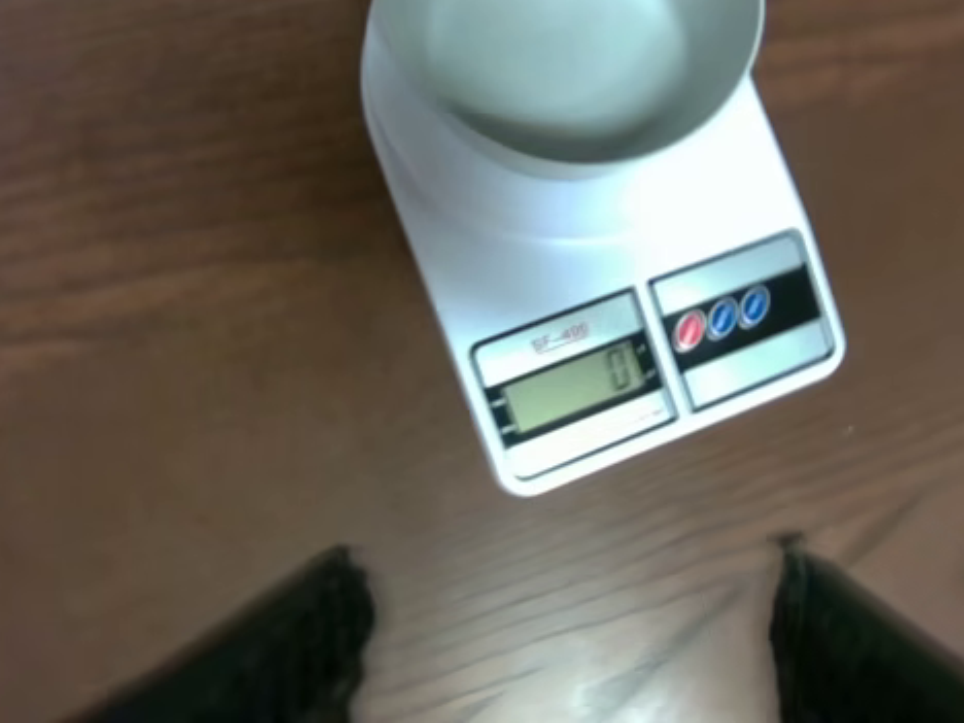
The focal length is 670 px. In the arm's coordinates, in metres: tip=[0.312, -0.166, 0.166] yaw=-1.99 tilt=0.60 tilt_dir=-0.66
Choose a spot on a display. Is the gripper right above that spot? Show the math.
Display: pixel (594, 380)
Where the gripper would land: (498, 492)
Error right in the image ~ 0.034 m
Error up in the image ~ 0.044 m
Image right, in the arm's axes = (cos(yaw), sin(yaw)) = (cos(-1.99), sin(-1.99)) = (-0.407, -0.913)
Image up, in the arm's axes = (-sin(yaw), cos(yaw)) = (0.913, -0.407)
Move = error right * image right + error up * image up = 0.034 * (-0.407, -0.913) + 0.044 * (0.913, -0.407) = (0.026, -0.049) m
Target = tip + move = (0.312, -0.166) + (0.026, -0.049) = (0.338, -0.215) m
Distance to move = sqrt(0.026**2 + (-0.049)**2) = 0.055 m
Lined up (within 0.02 m)? 0.055 >= 0.02, so no
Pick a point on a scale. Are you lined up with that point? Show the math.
Scale: pixel (625, 281)
Where the gripper would land: (498, 492)
Error right in the image ~ 0.046 m
Error up in the image ~ 0.082 m
Image right, in the arm's axes = (cos(yaw), sin(yaw)) = (cos(-1.99), sin(-1.99)) = (-0.407, -0.913)
Image up, in the arm's axes = (-sin(yaw), cos(yaw)) = (0.913, -0.407)
Move = error right * image right + error up * image up = 0.046 * (-0.407, -0.913) + 0.082 * (0.913, -0.407) = (0.056, -0.075) m
Target = tip + move = (0.312, -0.166) + (0.056, -0.075) = (0.368, -0.241) m
Distance to move = sqrt(0.056**2 + (-0.075)**2) = 0.094 m
Lined up (within 0.02 m)? 0.094 >= 0.02, so no
